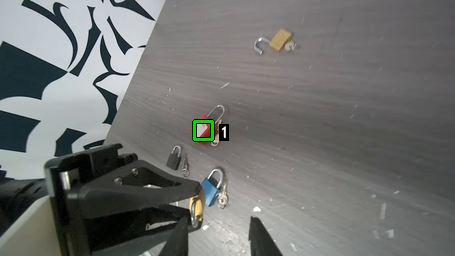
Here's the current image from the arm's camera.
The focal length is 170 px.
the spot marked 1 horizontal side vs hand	left
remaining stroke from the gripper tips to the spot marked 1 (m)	0.252
